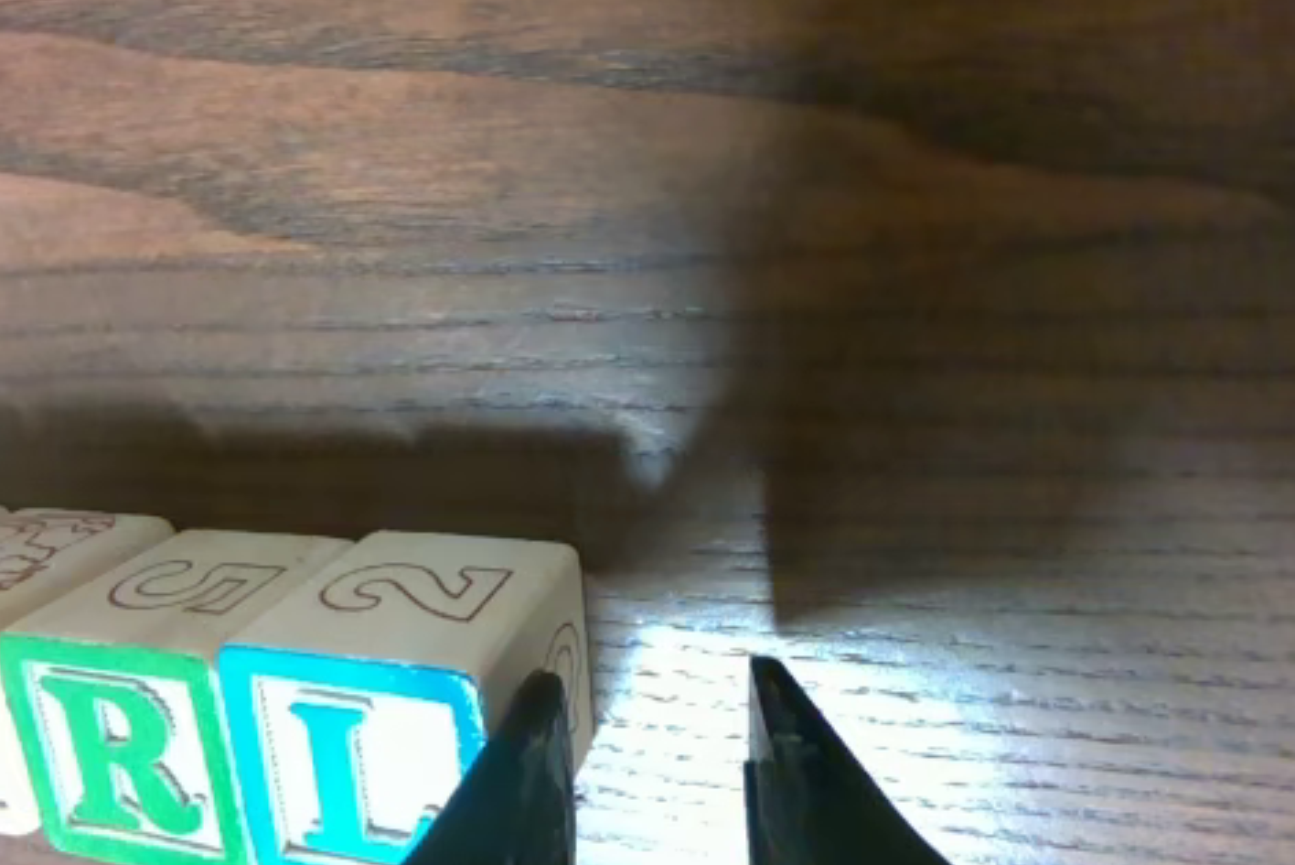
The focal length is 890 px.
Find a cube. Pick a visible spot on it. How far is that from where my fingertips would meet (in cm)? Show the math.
Where the fingertips would meet: at (630, 745), depth: about 9.5 cm
Cube: at (377, 668), depth: about 8.7 cm
Forward = object depth - fingertip depth = 8.7 - 9.5 = -0.8 cm
Right of the fingertips: about -2.5 cm
Down from the fingertips: about -1.0 cm
Straight-line distance = sqrt(forward^2 + right^2 + down^2) = sqrt((-0.8)^2 + (-2.5)^2 + (-1.0)^2) = 2.8 cm
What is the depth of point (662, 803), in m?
0.118
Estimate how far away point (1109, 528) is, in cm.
9.3
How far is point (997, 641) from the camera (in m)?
0.100
